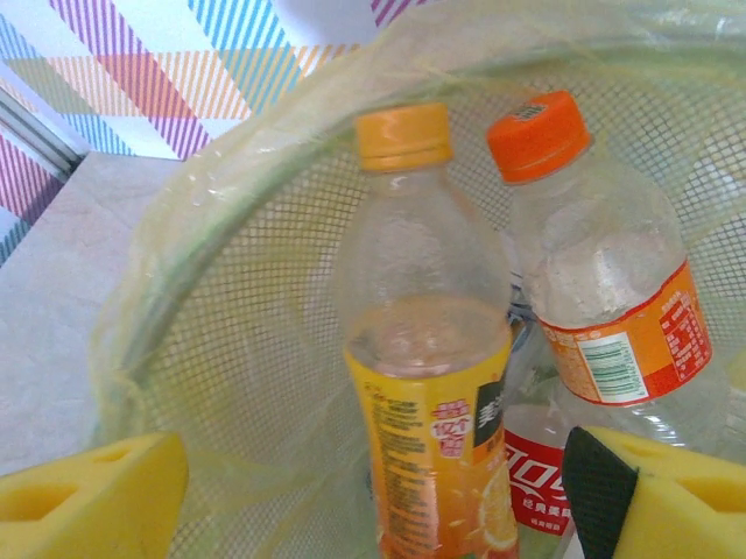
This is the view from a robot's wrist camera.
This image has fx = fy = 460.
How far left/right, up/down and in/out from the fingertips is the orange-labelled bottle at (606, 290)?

right by 7.9 centimeters; up by 0.2 centimeters; forward by 6.9 centimeters

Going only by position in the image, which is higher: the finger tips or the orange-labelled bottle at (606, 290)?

the orange-labelled bottle at (606, 290)

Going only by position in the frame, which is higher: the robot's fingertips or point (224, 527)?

the robot's fingertips

